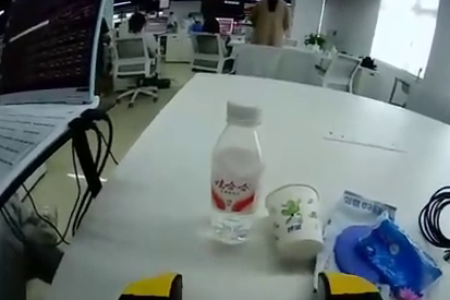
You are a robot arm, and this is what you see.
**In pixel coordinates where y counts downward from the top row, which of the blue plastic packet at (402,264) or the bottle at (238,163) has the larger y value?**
the blue plastic packet

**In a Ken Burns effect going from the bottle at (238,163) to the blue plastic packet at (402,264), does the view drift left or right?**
right

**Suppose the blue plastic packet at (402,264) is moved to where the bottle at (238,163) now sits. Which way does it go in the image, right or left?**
left

